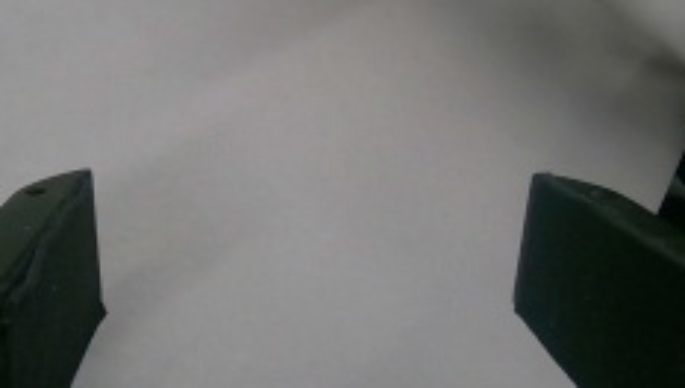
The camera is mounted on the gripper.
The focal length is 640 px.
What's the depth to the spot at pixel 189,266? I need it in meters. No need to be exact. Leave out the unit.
0.15

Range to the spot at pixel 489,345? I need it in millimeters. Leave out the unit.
199

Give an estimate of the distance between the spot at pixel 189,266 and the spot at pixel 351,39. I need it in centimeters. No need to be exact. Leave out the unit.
11

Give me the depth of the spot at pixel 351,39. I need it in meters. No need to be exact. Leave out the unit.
0.22

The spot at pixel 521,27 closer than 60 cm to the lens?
yes

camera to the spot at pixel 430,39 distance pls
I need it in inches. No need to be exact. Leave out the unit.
10

